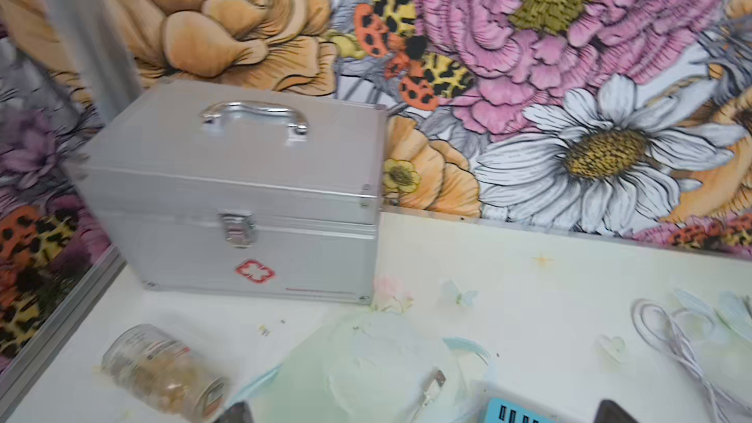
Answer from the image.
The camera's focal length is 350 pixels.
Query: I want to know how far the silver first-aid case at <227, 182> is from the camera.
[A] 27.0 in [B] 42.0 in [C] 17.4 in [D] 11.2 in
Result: D
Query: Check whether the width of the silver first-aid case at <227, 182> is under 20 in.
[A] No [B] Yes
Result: B
